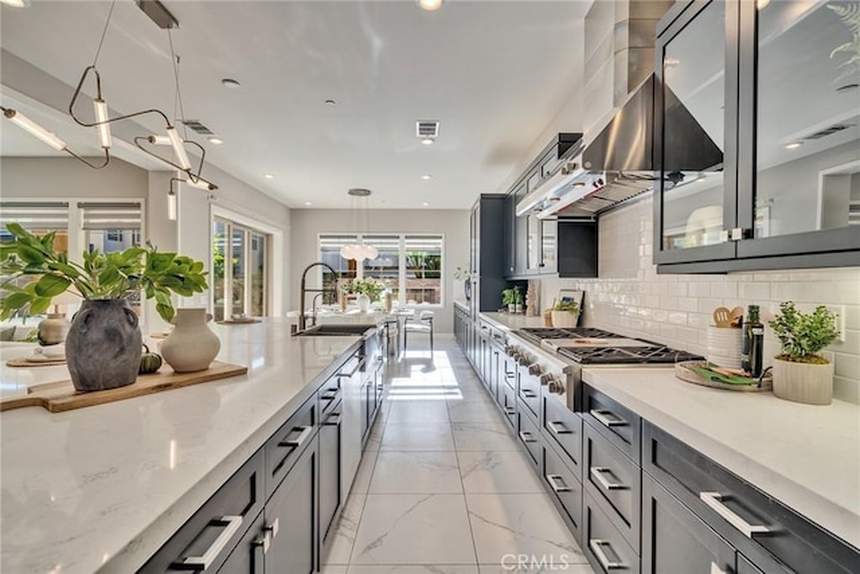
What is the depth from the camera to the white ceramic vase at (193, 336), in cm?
139.4
